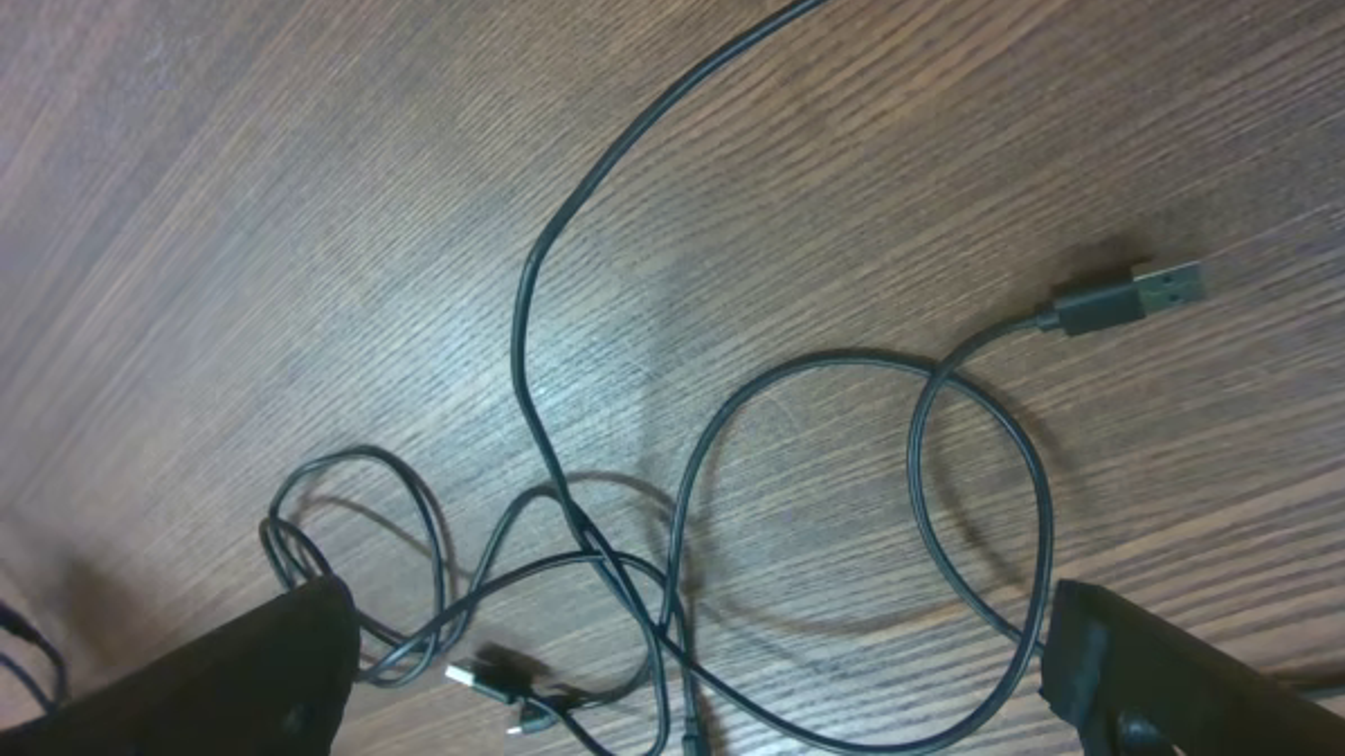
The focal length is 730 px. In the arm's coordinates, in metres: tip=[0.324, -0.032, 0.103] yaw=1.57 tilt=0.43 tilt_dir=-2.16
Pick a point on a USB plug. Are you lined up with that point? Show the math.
USB plug: pixel (1125, 300)
Spot straight below the gripper: (864, 401)
Error right in the picture ~ 0.060 m
Error up in the picture ~ 0.032 m
Picture right, in the arm's axes = (cos(yaw), sin(yaw)) = (cos(1.57), sin(1.57)) = (0.001, 1.000)
Picture up, in the arm's axes = (-sin(yaw), cos(yaw)) = (-1.000, 0.001)
Move = error right * picture right + error up * picture up = 0.060 * (0.001, 1.000) + 0.032 * (-1.000, 0.001) = (-0.032, 0.060) m
Target = tip + move = (0.324, -0.032) + (-0.032, 0.060) = (0.292, 0.028) m
Length of the move = sqrt((-0.032)**2 + 0.060**2) = 0.068 m
Lined up (within 0.02 m)? 0.068 >= 0.02, so no
